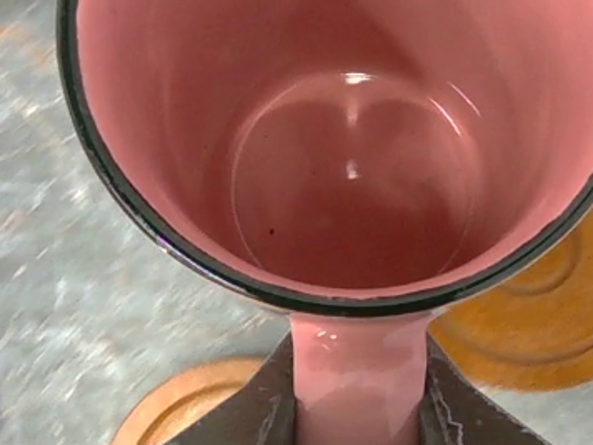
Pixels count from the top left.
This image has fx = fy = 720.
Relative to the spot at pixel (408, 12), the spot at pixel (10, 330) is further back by 159 millimeters.
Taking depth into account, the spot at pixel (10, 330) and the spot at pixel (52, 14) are 136 millimeters apart.
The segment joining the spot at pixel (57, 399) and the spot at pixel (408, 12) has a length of 220 millimeters.
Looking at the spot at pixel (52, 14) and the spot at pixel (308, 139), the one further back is the spot at pixel (52, 14).
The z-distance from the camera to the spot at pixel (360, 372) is 109 millimeters.
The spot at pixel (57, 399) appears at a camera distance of 292 millimeters.
